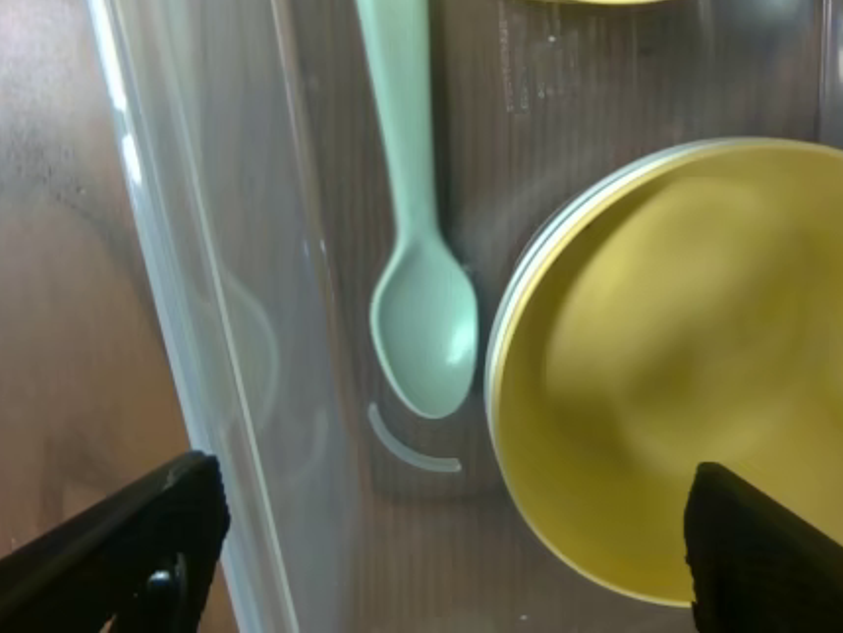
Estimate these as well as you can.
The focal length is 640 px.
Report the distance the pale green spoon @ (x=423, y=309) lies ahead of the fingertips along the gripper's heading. About 4.1 inches
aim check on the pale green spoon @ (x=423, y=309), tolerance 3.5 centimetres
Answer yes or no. Yes
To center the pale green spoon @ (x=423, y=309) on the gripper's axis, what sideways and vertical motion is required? Left 0.3 inches, down 0.8 inches
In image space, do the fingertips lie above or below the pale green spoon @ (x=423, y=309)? Below
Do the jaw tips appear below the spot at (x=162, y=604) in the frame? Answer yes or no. No
